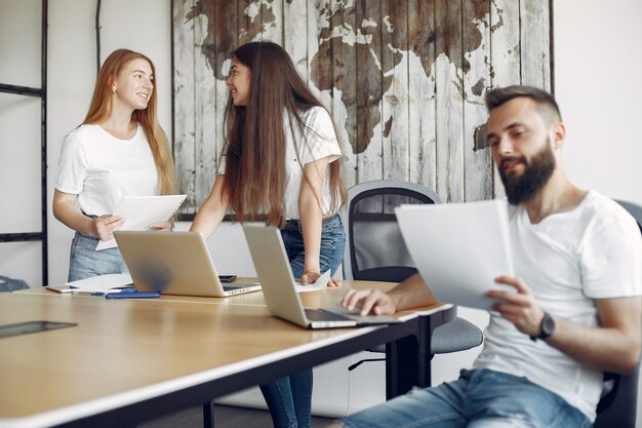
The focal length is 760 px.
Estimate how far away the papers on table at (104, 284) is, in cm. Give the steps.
Edges: (70, 286), (131, 276)
Real span: about 18.8 cm
Span in the image = sqrt((131 - 70)^2 + (286 - 276)^2) = 62 px
Depth = focal length * real span / span in the image = 760 * 18.8 / 62 = 230.5 cm
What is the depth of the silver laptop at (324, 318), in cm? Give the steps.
Edges: (244, 223), (380, 325)
Real span: about 33.8 cm
Span in the image = sqrt((380 - 244)^2 + (325 - 223)^2) = 170 px
Depth = focal length * real span / span in the image = 760 * 33.8 / 170 = 151.1 cm
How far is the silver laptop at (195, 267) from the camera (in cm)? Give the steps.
Edges: (131, 277), (259, 284)
Real span: about 34.1 cm
Span in the image = sqrt((259 - 131)^2 + (284 - 277)^2) = 128 px
Depth = focal length * real span / span in the image = 760 * 34.1 / 128 = 202.5 cm
